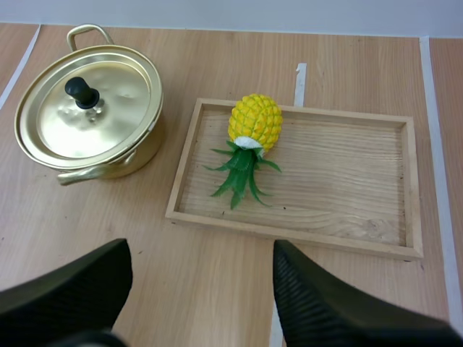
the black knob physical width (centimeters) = 2.1
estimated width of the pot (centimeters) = 16.9
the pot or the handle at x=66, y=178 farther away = pot
